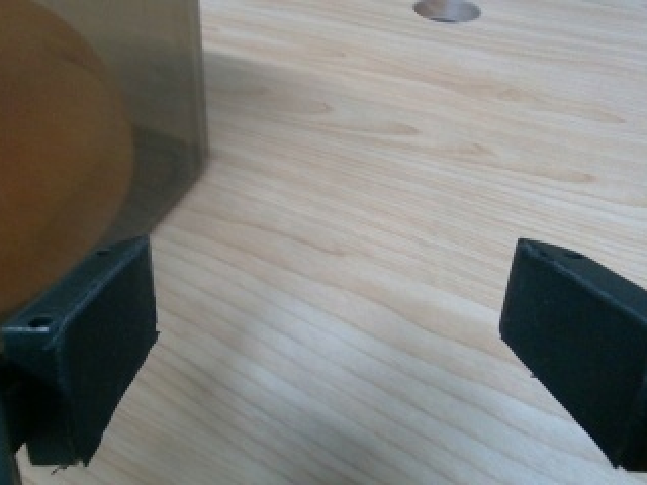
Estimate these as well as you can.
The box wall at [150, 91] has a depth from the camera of 16.1 centimeters.
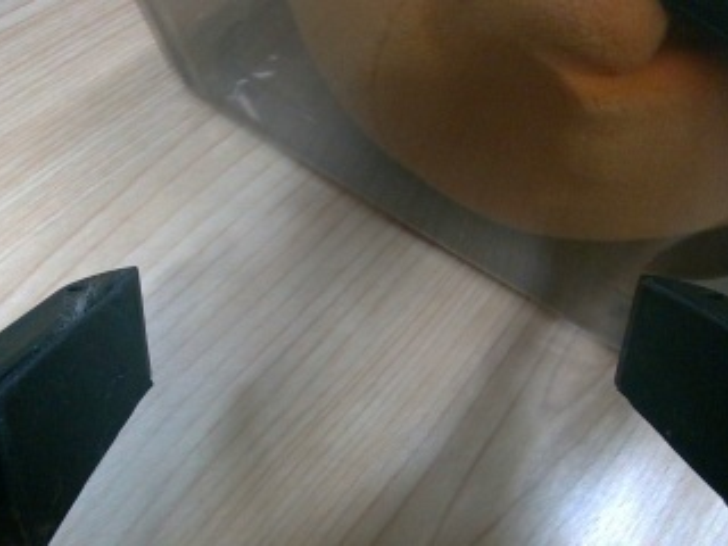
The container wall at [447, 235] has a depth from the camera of 13.9 centimeters.
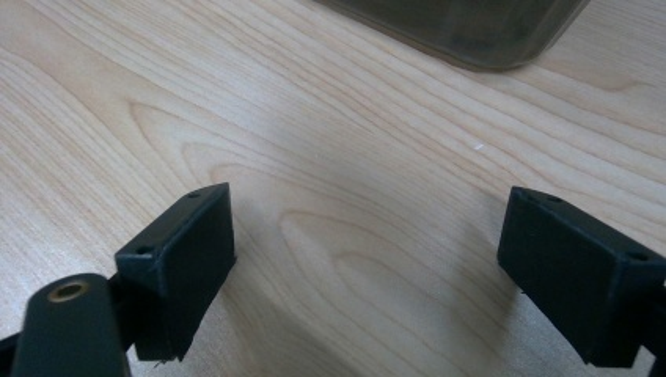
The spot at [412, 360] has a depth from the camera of 8.8 centimeters.
